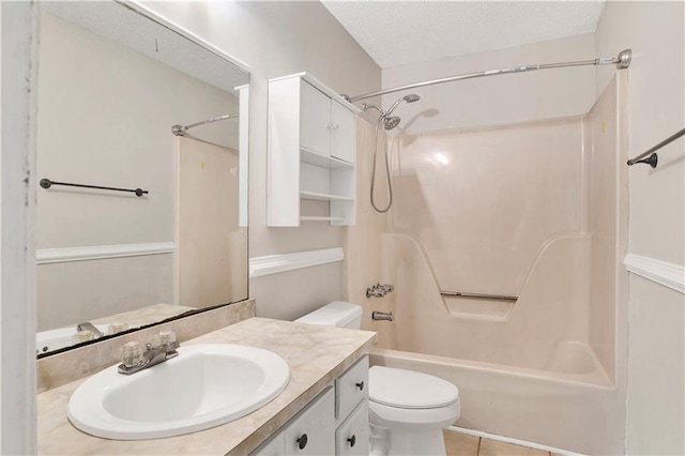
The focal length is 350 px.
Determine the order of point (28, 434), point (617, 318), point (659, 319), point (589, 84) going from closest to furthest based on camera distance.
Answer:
point (28, 434), point (659, 319), point (617, 318), point (589, 84)

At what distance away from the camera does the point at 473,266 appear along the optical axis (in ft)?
8.95

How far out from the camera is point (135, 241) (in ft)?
3.44

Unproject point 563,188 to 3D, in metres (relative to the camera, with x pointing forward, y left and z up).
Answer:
(2.49, -1.55, 0.27)

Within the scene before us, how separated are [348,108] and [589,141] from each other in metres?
1.68

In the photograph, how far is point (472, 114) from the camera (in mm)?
2750

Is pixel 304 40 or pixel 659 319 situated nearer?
pixel 659 319

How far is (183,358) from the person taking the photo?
993 millimetres

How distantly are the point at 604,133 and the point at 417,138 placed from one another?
1.24m

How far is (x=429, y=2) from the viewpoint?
2.10 m

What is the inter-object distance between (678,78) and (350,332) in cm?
136

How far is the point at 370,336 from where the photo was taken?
3.97ft

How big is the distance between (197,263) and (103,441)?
0.68m

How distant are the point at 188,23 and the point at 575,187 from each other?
2.51 meters

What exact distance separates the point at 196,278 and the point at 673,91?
173 centimetres

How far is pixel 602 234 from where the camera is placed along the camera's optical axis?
2.03m

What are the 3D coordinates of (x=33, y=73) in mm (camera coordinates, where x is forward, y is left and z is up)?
(270, 235, 118)

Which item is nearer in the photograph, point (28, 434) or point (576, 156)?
point (28, 434)

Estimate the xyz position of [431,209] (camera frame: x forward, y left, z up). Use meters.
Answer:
(2.85, -0.72, 0.15)

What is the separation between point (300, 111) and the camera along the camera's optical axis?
1.55 m

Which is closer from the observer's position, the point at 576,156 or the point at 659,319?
the point at 659,319

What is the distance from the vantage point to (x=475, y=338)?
101 inches

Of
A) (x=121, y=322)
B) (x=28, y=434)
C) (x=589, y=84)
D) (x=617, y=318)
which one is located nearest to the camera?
(x=28, y=434)
